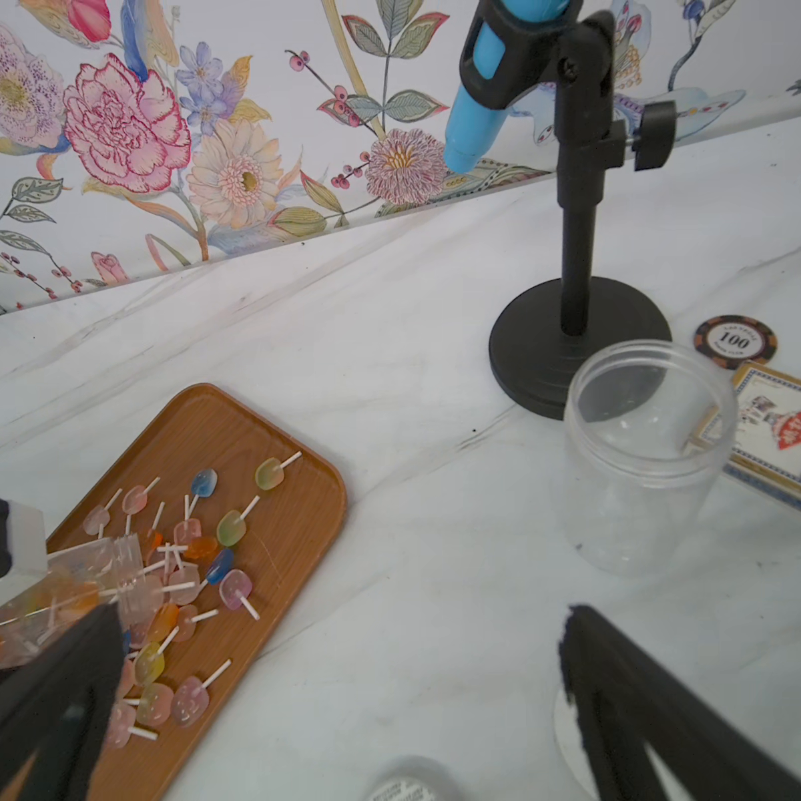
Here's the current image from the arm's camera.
Hand placement for shoving the poker chip at [732, 338] toward the gripper: right or left side of it, from the camera's view? right
Once the photo is flipped left to right, which side of the frame holds the poker chip at [732, 338], left or right? left
If the image were mistakenly rotated a full 360 degrees, which side of centre would the black microphone stand at [567, 318] land on, right or left? right
